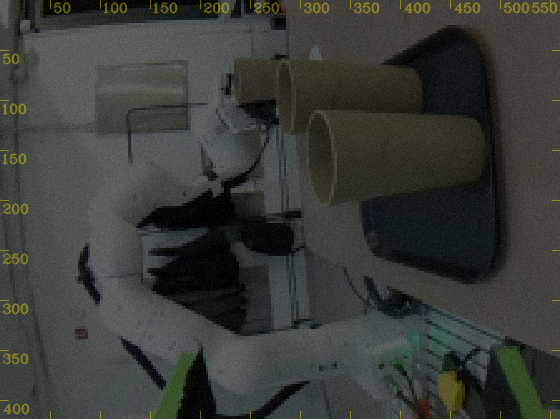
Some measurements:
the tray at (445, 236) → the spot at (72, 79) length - 13.1 ft
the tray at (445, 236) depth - 1.8 ft
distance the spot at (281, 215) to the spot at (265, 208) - 0.5 ft
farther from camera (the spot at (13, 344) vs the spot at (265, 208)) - the spot at (265, 208)
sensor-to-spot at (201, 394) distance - 0.4 ft
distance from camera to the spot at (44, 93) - 12.7 ft
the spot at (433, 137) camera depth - 1.5 ft
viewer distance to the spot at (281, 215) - 14.1 ft
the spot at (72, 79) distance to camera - 12.8 ft
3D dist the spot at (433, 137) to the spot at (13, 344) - 12.0 ft
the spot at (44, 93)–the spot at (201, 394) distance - 14.2 ft
